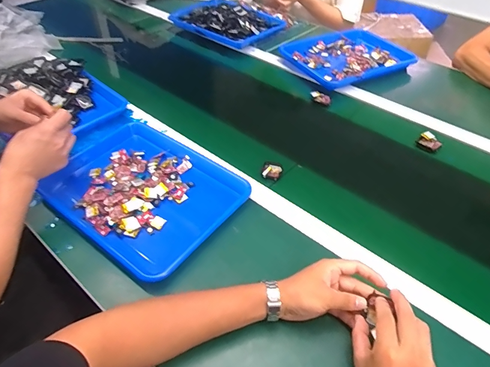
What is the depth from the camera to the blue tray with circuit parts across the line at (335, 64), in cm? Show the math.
Opposite edges: (279, 49), (417, 61)
True size parallel to the image plane ≈ 40.3 cm
Size in pixels = √((417 − 279)² + (61 − 49)²) = 139 px
Focal length ≈ 350 px
Depth = focal length × true size ÷ size in pixels = 350 × 40.3 ÷ 139 = 101.5 cm
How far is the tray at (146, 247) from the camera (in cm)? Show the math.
Opposite edges: (84, 150), (200, 245)
True size parallel to the image plane ≈ 27.6 cm
Size in pixels = √((200 − 84)² + (245 − 150)²) = 150 px
Depth = focal length × true size ÷ size in pixels = 350 × 27.6 ÷ 150 = 64.4 cm
